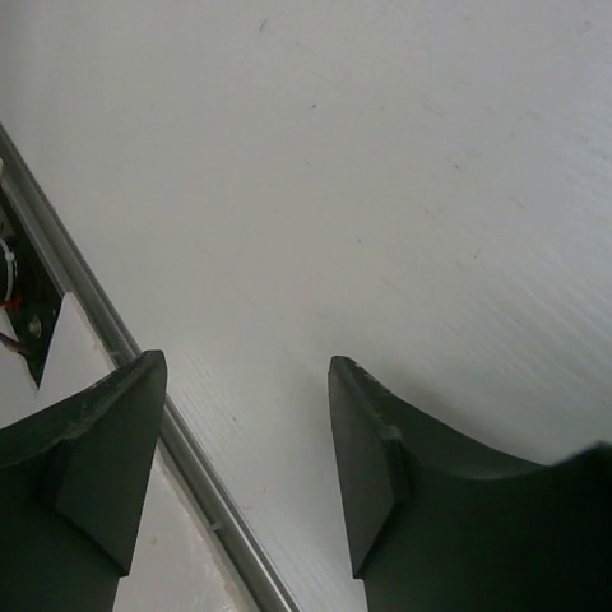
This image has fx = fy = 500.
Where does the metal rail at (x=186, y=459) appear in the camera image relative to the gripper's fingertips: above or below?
In the camera image, the metal rail at (x=186, y=459) is below the gripper's fingertips.
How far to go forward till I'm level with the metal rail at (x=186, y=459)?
About 0.039 m, forward only.
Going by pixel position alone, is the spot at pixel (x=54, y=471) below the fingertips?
Yes.
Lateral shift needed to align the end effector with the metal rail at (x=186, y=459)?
Just about 0.041 m to the left.
